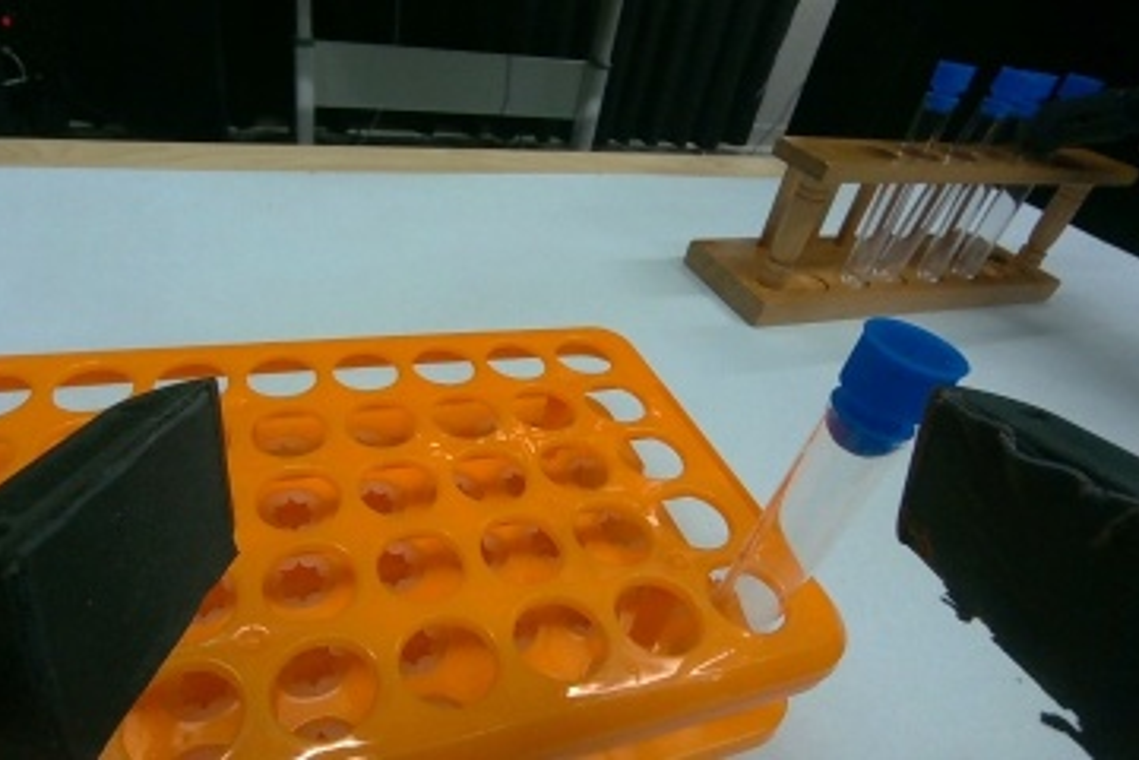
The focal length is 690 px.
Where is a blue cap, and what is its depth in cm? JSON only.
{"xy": [903, 362], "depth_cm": 10.6}
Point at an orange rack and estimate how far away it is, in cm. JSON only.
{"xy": [498, 514], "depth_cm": 15.7}
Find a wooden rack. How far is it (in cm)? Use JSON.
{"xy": [773, 273], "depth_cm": 34.7}
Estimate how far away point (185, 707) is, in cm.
11.8
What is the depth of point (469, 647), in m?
0.134
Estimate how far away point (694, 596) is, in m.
0.147
